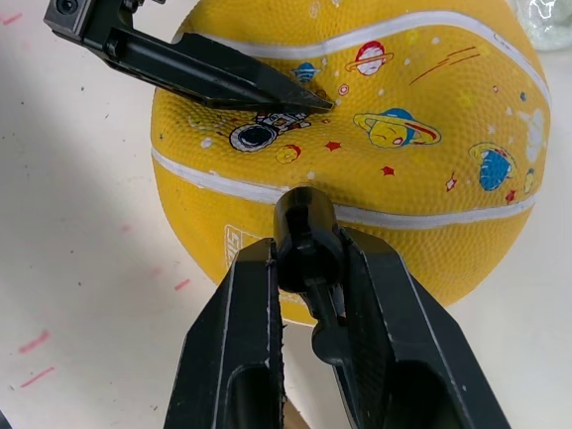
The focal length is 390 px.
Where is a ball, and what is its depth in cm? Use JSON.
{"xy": [425, 155], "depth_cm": 12.0}
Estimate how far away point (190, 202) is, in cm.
14.0
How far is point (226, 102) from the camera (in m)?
0.14
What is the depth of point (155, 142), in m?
0.15
